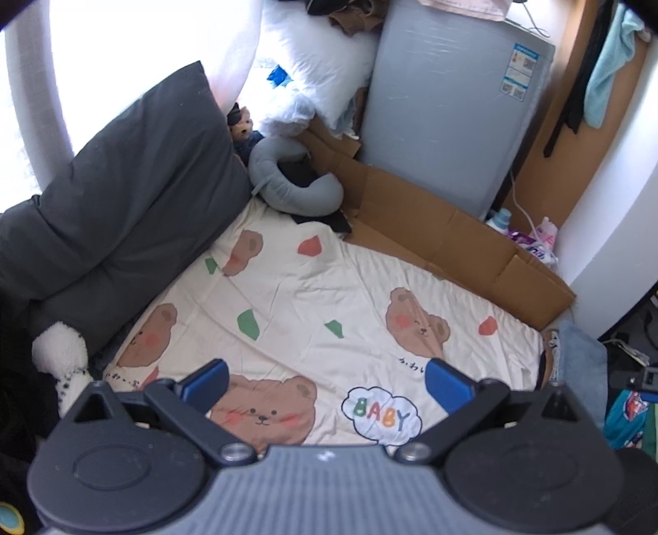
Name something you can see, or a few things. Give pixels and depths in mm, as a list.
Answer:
- sheet (312, 296): 786 mm
- grey neck pillow (296, 181): 863 mm
- dark grey pillow (123, 205): 530 mm
- grey appliance (448, 106): 647 mm

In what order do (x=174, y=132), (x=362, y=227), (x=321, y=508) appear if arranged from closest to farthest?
(x=321, y=508), (x=174, y=132), (x=362, y=227)

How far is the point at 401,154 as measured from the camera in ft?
2.692

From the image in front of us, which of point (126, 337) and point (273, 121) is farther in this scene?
point (273, 121)

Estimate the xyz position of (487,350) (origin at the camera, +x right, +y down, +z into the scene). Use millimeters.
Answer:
(453, 180, 746)

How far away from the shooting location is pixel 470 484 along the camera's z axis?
0.144ft

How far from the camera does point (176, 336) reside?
66.2cm

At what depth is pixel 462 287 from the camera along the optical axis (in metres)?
0.896

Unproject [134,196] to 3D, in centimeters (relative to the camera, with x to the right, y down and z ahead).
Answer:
(-42.7, -20.2, 54.7)

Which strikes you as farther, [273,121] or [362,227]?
[362,227]

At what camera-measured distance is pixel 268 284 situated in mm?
777

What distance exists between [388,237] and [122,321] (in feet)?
2.811

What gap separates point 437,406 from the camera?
2.094 feet

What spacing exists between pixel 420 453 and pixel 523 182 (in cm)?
112.2

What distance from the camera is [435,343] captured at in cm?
72.6

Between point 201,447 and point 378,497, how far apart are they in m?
0.042

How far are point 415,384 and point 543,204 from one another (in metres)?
0.796

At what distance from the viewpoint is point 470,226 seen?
31.18 inches
